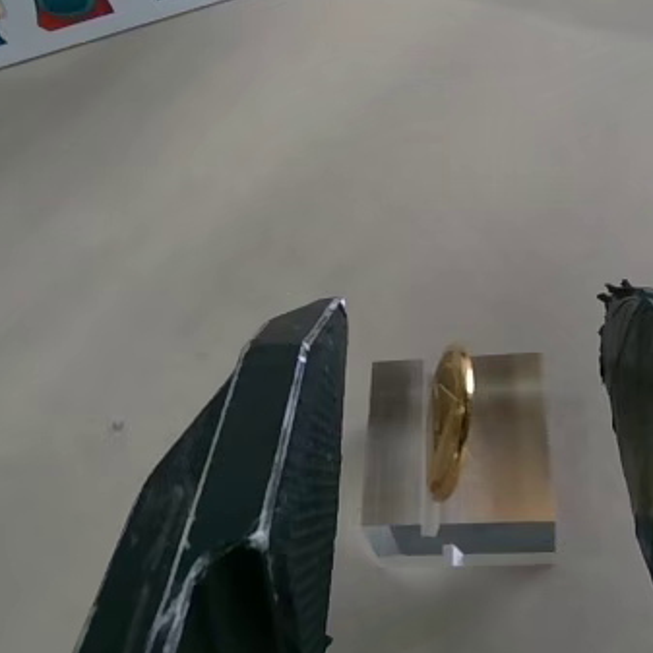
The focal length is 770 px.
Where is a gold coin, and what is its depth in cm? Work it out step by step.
Pixel: (456, 374)
Edges: (448, 497), (455, 346)
Size in pixels = sqrt((455 - 448)^2 + (497 - 346)^2) = 151 px
True size ≈ 2.4 cm
Depth = focal length * true size / size in pixels = 770 * 2.4 / 151 = 12.2 cm
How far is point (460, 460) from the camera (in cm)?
11.4
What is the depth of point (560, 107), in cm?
19.1
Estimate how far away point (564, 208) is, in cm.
16.8
